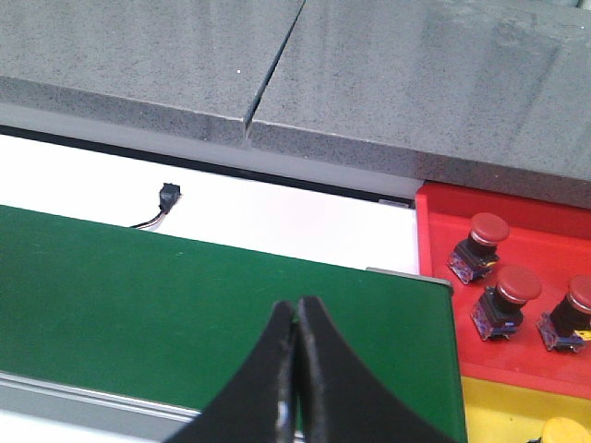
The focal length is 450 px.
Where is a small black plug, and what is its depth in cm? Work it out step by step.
Pixel: (171, 191)
Edge pixels: (161, 210), (174, 185)
Size in the image = sqrt((174 - 161)^2 + (210 - 185)^2) = 28 px
Physical size ≈ 3.5 cm
Depth = focal length * physical size / size in the image = 450 * 3.5 / 28 = 56.2 cm
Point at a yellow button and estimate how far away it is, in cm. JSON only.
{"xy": [560, 429], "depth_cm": 31.6}
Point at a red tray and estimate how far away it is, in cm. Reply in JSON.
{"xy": [548, 242], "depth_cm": 55.6}
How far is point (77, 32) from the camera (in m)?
0.641
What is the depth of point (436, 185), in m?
0.546
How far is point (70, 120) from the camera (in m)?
0.582
